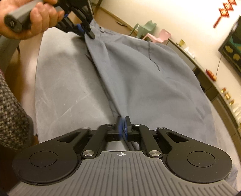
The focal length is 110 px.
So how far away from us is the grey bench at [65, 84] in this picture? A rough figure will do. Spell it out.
eighteen centimetres

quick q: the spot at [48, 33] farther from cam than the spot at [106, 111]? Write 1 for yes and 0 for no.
1

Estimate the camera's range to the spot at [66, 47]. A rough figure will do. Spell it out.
twenty-five centimetres

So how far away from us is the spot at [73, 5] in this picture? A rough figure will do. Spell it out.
seventeen centimetres

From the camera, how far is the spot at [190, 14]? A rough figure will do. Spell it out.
one hundred thirty-seven centimetres

